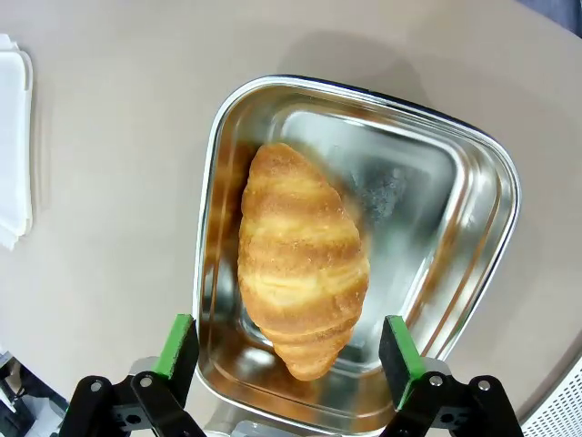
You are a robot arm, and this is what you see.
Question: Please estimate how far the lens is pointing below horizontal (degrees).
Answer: 65

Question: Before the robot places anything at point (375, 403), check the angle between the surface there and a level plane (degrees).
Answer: 82

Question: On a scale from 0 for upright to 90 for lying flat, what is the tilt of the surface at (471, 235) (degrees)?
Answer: 3

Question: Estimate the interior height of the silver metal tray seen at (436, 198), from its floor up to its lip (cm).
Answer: 5.3

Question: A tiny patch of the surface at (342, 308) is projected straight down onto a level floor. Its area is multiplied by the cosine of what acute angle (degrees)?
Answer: 35

